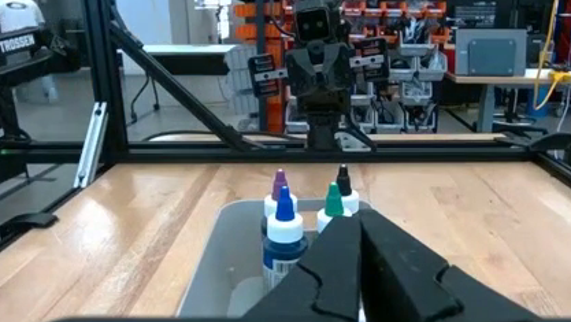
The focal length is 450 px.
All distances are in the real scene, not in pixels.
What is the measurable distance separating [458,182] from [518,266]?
0.231 m

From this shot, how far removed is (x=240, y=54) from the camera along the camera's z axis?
9.070 ft

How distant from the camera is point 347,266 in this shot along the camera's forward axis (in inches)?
2.93

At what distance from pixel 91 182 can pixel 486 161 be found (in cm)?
64.8

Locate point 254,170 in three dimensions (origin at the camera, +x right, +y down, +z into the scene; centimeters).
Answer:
(-5.0, 1.5, 73.7)

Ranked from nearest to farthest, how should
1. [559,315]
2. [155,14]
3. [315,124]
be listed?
[559,315] < [315,124] < [155,14]

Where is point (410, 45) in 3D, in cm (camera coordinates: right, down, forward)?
(62.3, -57.4, 216.0)

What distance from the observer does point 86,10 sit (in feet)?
2.342

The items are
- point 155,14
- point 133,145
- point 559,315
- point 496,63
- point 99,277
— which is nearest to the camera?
point 559,315

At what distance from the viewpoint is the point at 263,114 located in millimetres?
2739

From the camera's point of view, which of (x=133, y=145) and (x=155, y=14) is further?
(x=155, y=14)

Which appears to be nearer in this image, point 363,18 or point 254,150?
point 254,150

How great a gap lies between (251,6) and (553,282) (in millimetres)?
2498

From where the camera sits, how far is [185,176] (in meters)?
0.719

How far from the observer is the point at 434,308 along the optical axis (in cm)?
6.0

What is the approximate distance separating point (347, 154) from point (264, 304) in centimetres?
70.2

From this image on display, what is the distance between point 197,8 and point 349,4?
9.924ft

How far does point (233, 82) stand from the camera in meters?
2.863

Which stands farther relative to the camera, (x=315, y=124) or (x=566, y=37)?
(x=566, y=37)

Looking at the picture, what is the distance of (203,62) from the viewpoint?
13.010 feet

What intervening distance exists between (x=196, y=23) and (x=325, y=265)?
5.099 metres

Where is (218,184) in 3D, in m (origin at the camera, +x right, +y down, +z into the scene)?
(-0.100, 0.035, 0.682)

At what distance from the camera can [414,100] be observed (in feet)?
7.335
